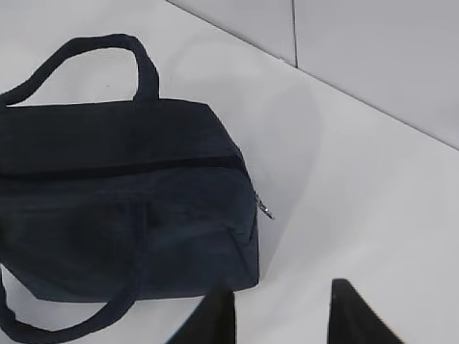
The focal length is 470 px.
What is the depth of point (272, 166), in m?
0.551
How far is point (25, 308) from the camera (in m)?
0.499
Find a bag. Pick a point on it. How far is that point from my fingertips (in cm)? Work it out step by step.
Where the fingertips would meet: at (277, 312), depth ≈ 12.1 cm
Bag: at (120, 202), depth ≈ 34.1 cm
Ahead = object depth - fingertip depth = 34.1 - 12.1 = 22.0 cm
Right of the fingertips ≈ -11.5 cm
Down from the fingertips ≈ -3.3 cm
Distance = sqrt(ahead^2 + right^2 + down^2) = sqrt(22.0^2 + (-11.5)^2 + (-3.3)^2) = 25.0 cm
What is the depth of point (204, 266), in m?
0.429
